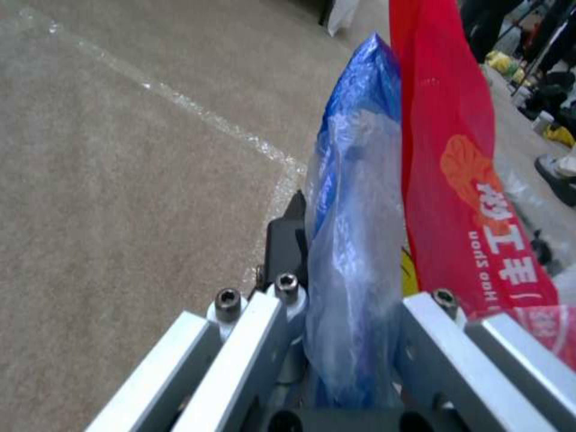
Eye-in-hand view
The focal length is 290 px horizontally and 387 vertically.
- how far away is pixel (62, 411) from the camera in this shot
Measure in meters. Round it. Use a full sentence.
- The camera is separated from pixel (62, 411) by 0.33 meters.
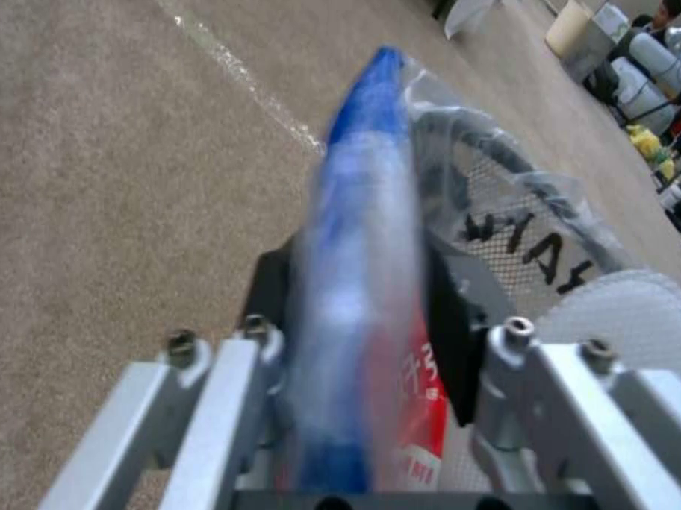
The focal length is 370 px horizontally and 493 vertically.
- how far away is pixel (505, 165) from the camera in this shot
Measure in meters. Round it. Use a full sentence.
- The camera is separated from pixel (505, 165) by 0.19 meters.
